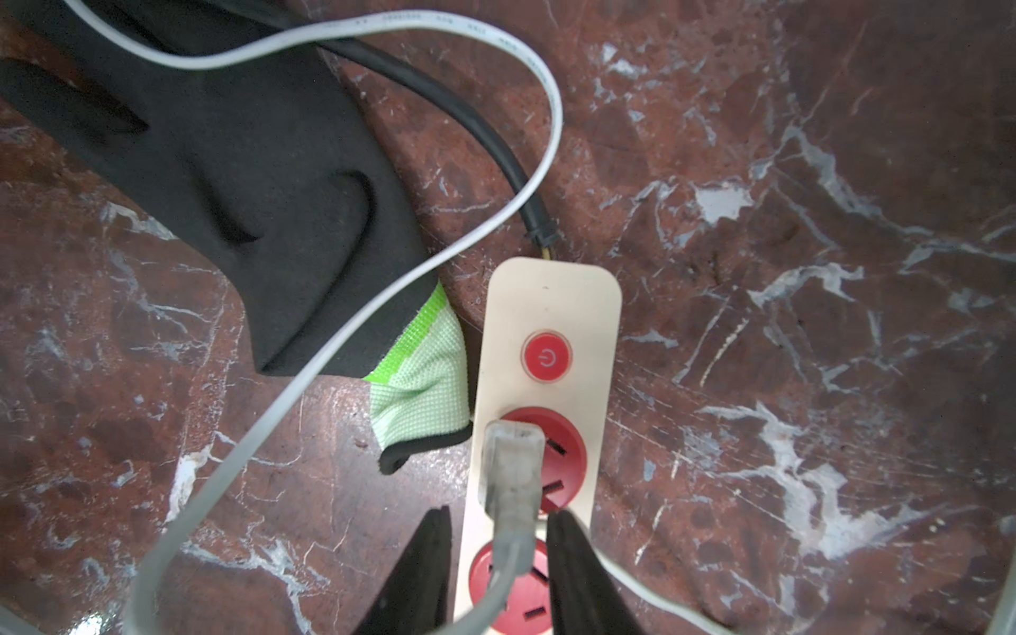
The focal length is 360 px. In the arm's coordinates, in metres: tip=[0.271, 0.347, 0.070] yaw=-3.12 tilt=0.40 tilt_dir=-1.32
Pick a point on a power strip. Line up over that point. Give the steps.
Power strip: pixel (552, 302)
Where the gripper would land: (512, 433)
Error right in the image ≈ 0.015 m
Error up in the image ≈ 0.054 m
Image right, in the arm's axes = (cos(yaw), sin(yaw)) = (cos(-3.12), sin(-3.12)) = (-1.000, -0.022)
Image up, in the arm's axes = (-sin(yaw), cos(yaw)) = (0.022, -1.000)
Move = error right · image right + error up · image up = 0.015 · (-1.000, -0.022) + 0.054 · (0.022, -1.000) = (-0.014, -0.054) m
Target = tip + move = (0.271, 0.347) + (-0.014, -0.054) = (0.257, 0.293) m
Length of the move = √((-0.014)² + (-0.054)²) = 0.056 m
Lined up already (within 0.02 m)? 0.056 ≥ 0.02, so no
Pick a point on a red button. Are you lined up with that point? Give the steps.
Red button: pixel (545, 351)
Where the gripper would land: (512, 433)
Error right in the image ≈ 0.013 m
Error up in the image ≈ 0.039 m
Image right, in the arm's axes = (cos(yaw), sin(yaw)) = (cos(-3.12), sin(-3.12)) = (-1.000, -0.022)
Image up, in the arm's axes = (-sin(yaw), cos(yaw)) = (0.022, -1.000)
Move = error right · image right + error up · image up = 0.013 · (-1.000, -0.022) + 0.039 · (0.022, -1.000) = (-0.012, -0.039) m
Target = tip + move = (0.271, 0.347) + (-0.012, -0.039) = (0.259, 0.308) m
Length of the move = √((-0.012)² + (-0.039)²) = 0.041 m
Lined up (within 0.02 m)? 0.041 ≥ 0.02, so no
